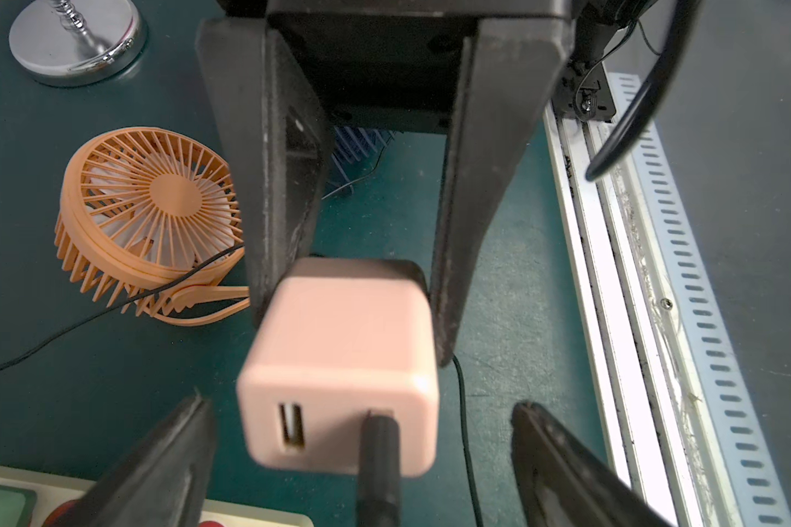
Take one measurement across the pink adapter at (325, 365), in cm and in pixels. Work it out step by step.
Physical size ≈ 3.9 cm
Opposite edges: (245, 361), (436, 371)
Size in pixels = sqrt((436 - 245)^2 + (371 - 361)^2) = 191 px
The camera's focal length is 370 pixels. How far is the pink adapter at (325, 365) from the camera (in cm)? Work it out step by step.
Distance from the camera = focal length * physical size / size in pixels = 370 * 3.9 / 191 = 7.6 cm
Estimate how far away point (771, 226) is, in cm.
38.8
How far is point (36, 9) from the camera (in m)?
0.43
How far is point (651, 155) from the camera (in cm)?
41.7
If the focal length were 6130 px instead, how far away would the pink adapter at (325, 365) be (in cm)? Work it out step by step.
Distance from the camera = focal length * physical size / size in pixels = 6130 * 3.9 / 191 = 125.2 cm
